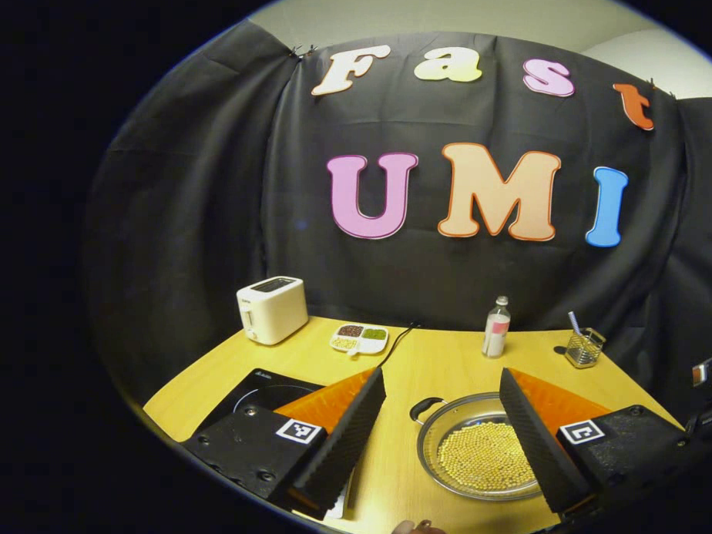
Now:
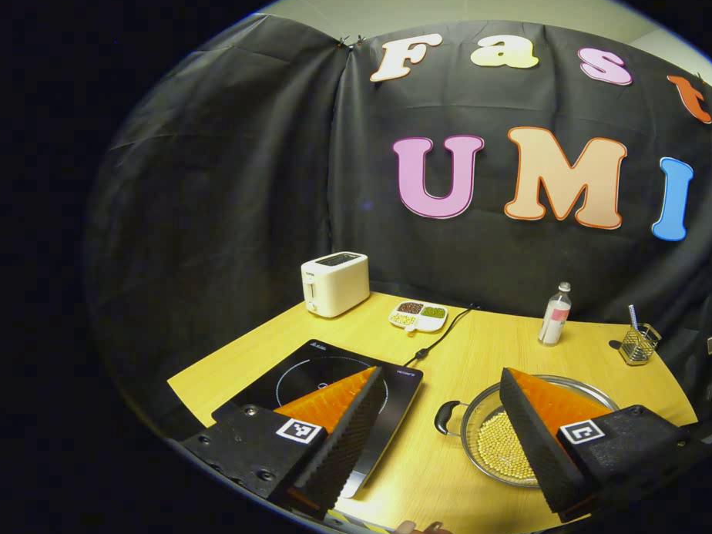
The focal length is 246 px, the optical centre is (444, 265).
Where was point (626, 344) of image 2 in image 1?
[572, 349]
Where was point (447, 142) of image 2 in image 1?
[381, 160]
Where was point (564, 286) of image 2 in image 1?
[501, 300]
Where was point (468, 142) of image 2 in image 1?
[402, 159]
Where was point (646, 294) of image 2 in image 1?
[584, 300]
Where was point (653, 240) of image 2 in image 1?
[587, 247]
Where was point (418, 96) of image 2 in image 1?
[355, 112]
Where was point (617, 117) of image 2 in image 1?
[553, 130]
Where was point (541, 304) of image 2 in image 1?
[480, 319]
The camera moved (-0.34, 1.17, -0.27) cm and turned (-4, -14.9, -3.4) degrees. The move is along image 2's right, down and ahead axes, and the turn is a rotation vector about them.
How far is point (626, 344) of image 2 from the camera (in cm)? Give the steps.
Same point in image 1: (572, 349)
Lens distortion: too large to triangulate
Depth ≈ 48.0 cm
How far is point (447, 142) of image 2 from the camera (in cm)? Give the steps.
Same point in image 1: (381, 160)
Lens distortion: too large to triangulate
Depth ≈ 66.9 cm
